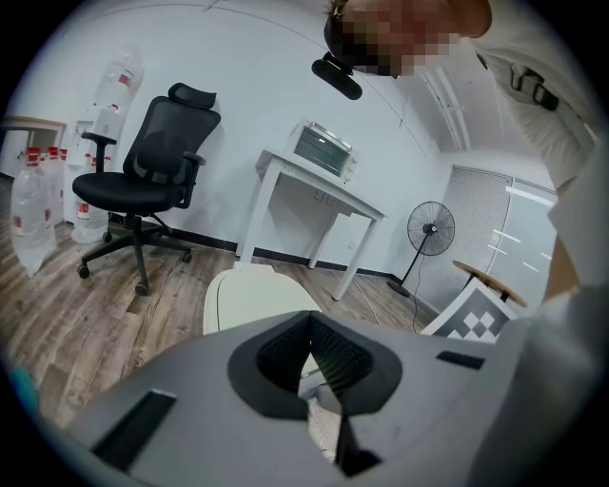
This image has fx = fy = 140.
How far apart are the fan @ column 430, row 229 and point column 411, row 237 in real space, point to point? Reply in plain English. My estimate is 0.31 metres.
Which one is deeper in the image, the white table @ column 315, row 185 or the fan @ column 430, row 229? Reply in plain English. The fan is deeper.
Check whether the distance from the camera to point column 314, row 232 exceeds 0.6 metres. (yes/no) Yes
Depth to point column 197, row 315, please. Reply in plain English. 0.50 metres.
Along the viewing direction, how far away is point column 420, row 202? Reply in plain English. Point column 420, row 202 sits about 2.00 metres away.
